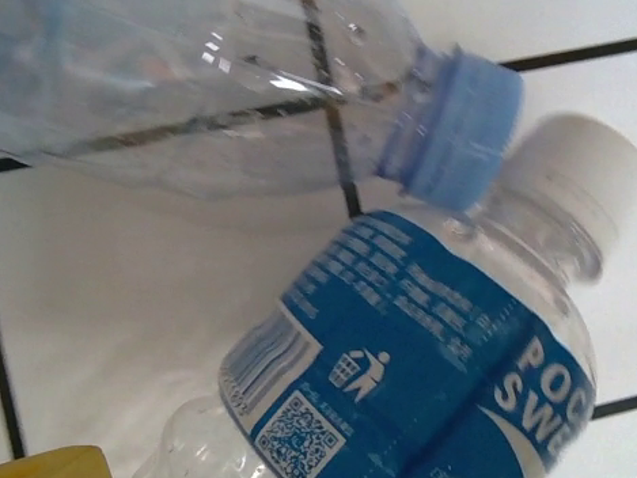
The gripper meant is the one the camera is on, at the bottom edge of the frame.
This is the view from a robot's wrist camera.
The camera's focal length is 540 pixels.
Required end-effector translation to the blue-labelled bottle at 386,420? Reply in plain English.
To get to the blue-labelled bottle at 386,420: 2 millimetres right, 14 millimetres up and 2 millimetres back.
